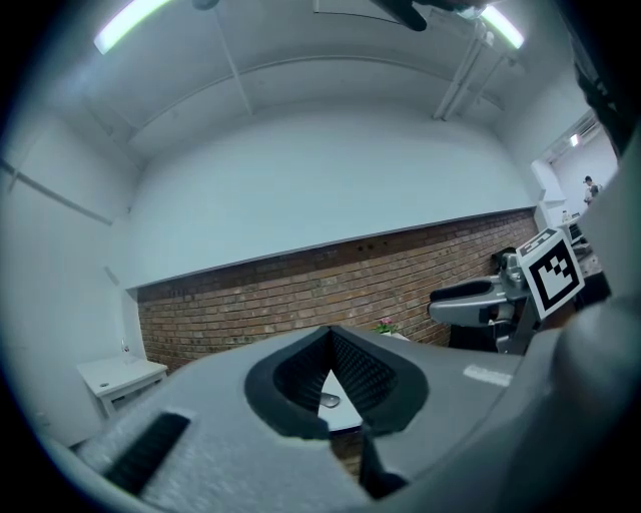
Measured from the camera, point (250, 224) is 927 mm away.
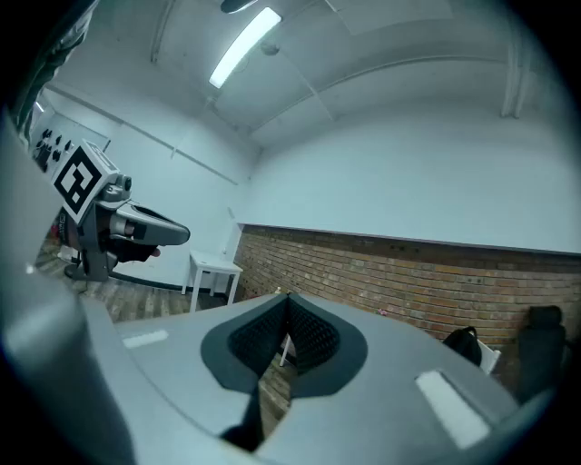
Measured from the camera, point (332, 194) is 1290 mm away.
